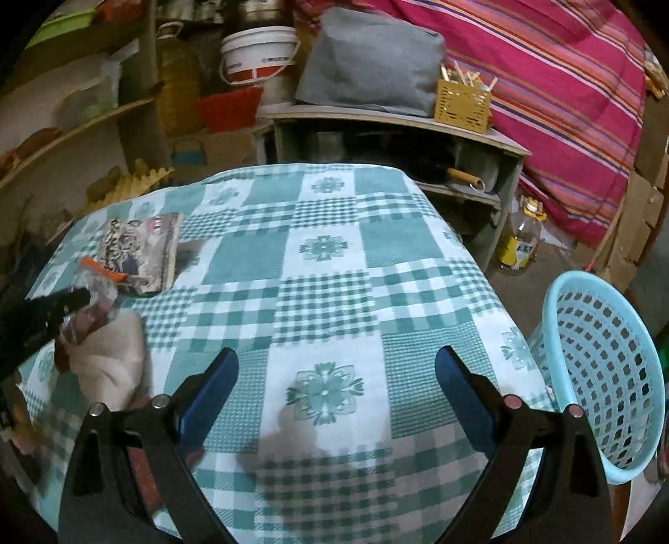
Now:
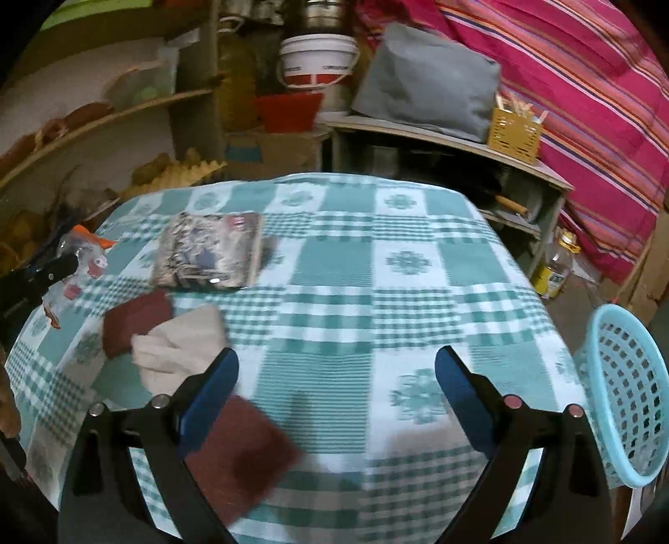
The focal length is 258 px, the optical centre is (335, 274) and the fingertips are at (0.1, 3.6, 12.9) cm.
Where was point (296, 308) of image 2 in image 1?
[203, 307]
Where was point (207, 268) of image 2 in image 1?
[132, 275]
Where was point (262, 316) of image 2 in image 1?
[174, 318]
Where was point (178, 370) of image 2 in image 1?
[105, 377]
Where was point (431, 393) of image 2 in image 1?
[331, 390]
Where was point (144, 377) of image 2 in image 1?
[82, 385]
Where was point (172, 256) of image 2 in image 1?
[106, 264]
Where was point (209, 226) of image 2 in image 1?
[132, 232]
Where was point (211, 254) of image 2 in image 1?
[134, 260]
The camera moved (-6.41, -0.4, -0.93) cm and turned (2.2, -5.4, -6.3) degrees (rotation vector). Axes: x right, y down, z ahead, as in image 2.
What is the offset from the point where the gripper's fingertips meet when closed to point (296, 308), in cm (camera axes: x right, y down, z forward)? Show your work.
In image 1: (203, 307)
Lens distortion: too large to triangulate
Estimated depth ≈ 22.1 cm
Right of the camera = (x − centre x) × depth ÷ focal length = (296 − 335) × 22.1 ÷ 258 = -3.3 cm
Down from the camera = (y − centre y) × depth ÷ focal length = (308 − 274) × 22.1 ÷ 258 = 2.9 cm
Offset = (right, down, depth) − fingertips = (-3.3, 2.9, 22.1) − (0.1, 3.6, 12.9) = (-3.4, -0.7, 9.2) cm
Between the fingers? no
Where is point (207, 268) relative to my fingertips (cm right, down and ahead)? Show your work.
In image 1: (132, 275)
Lens distortion: too large to triangulate
Estimated depth ≈ 22.8 cm
Right of the camera ≈ -12.4 cm
Down from the camera ≈ -0.6 cm
Offset = (right, down, depth) − fingertips = (-12.4, -0.6, 22.8) − (0.1, 3.6, 12.9) = (-12.5, -4.2, 9.9) cm
Between the fingers? no
